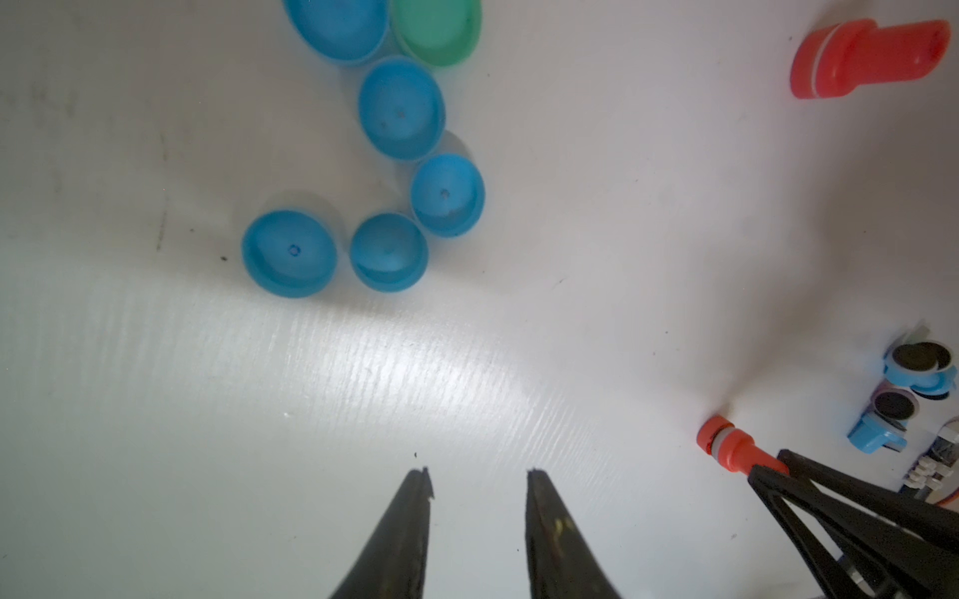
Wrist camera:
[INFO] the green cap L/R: left
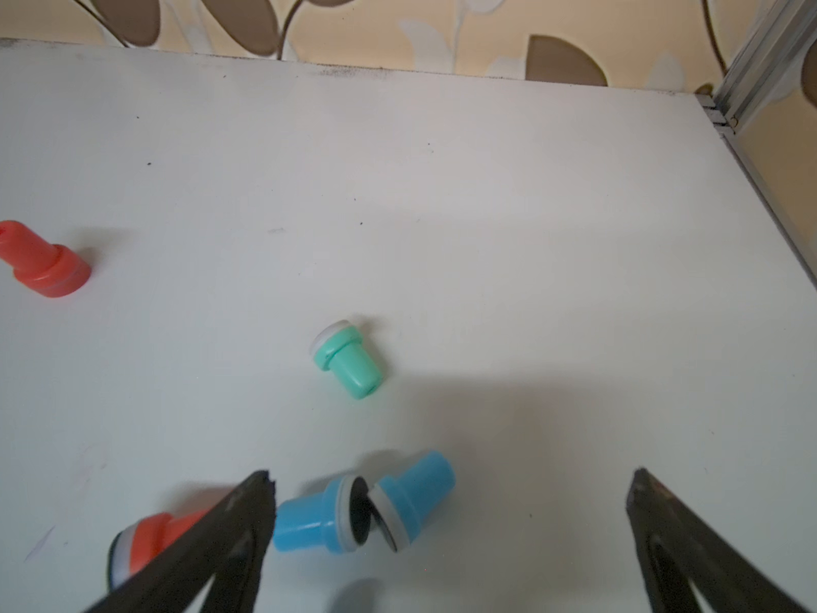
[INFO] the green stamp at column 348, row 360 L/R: left
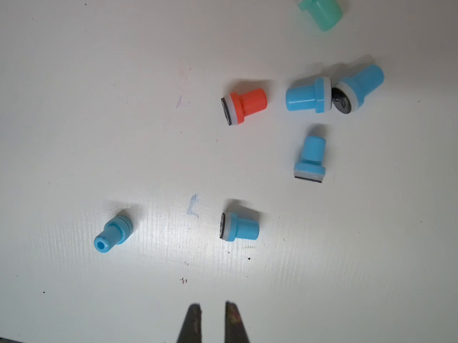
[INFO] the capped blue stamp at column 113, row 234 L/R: left
